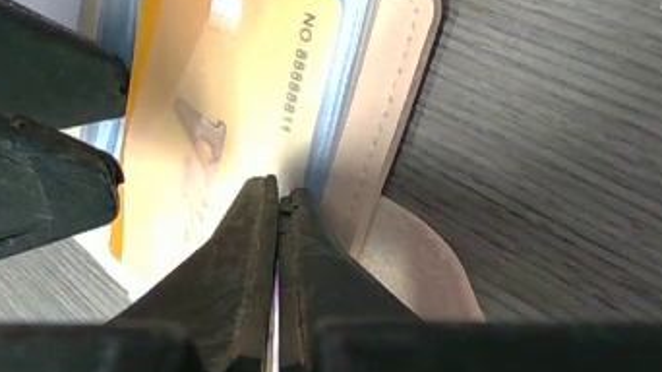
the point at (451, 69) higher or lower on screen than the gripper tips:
higher
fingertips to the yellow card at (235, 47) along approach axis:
30 millimeters
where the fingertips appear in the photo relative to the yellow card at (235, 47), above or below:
below
